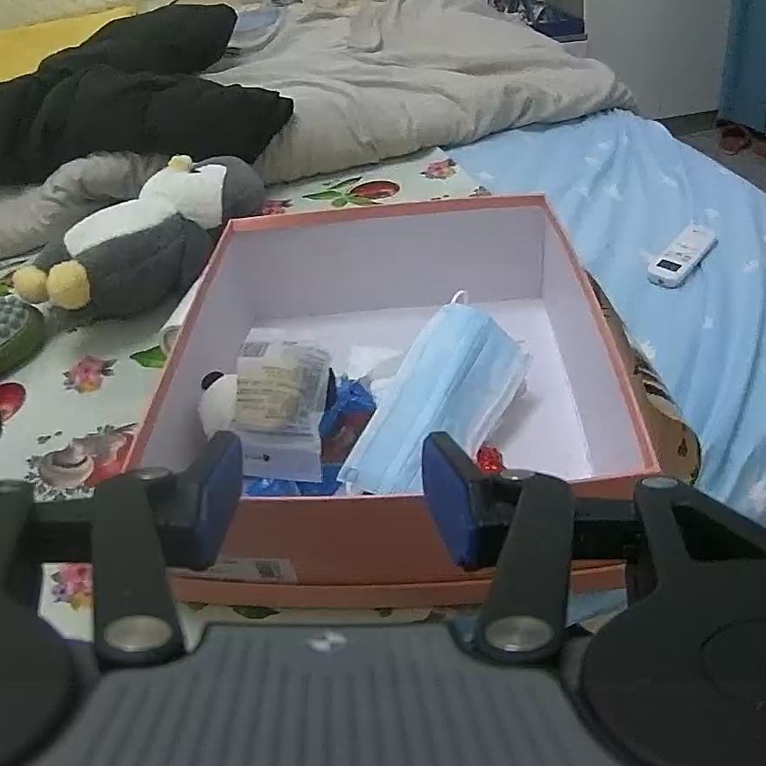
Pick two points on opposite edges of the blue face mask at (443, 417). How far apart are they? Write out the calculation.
Real size ~ 8.2 cm
Opposite edges: (390, 384), (482, 442)
Size in the image = sqrt((482 - 390)**2 + (442 - 384)**2) = 109 px
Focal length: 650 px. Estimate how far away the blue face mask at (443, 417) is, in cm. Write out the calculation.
Depth = focal length * real size / size in the image = 650 * 8.2 / 109 = 48.9 cm
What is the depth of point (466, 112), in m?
0.979
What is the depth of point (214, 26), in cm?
114.3
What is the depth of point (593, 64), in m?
1.139
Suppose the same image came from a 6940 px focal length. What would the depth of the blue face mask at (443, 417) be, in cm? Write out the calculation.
Depth = focal length * real size / size in the image = 6940 * 8.2 / 109 = 522.1 cm
